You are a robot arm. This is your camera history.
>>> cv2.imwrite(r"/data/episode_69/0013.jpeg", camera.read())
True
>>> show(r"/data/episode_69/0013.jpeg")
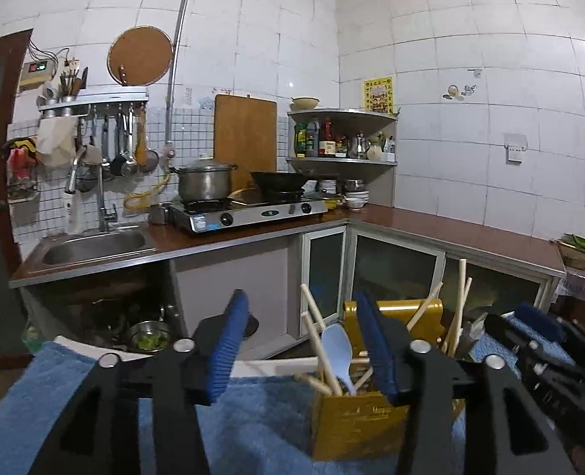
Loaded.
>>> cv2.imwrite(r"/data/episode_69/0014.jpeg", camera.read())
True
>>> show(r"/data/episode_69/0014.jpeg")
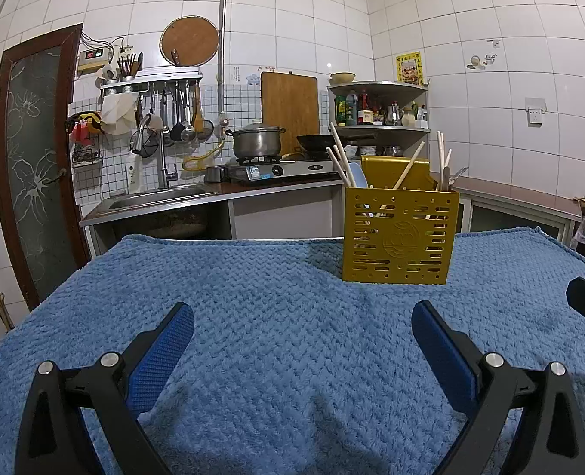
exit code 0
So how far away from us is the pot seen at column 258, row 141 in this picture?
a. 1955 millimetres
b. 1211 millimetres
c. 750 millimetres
b
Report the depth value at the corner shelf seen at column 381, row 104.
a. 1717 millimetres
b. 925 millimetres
a
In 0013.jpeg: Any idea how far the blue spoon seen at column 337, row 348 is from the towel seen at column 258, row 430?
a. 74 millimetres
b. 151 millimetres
b
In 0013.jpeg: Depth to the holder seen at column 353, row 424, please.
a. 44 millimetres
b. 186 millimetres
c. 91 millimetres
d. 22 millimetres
b
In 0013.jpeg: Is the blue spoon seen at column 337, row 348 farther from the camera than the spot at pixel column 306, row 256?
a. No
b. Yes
a
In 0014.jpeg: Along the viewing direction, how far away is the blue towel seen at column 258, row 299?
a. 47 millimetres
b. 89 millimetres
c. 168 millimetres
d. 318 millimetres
d
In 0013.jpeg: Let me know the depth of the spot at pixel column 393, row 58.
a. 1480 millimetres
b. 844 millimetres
a
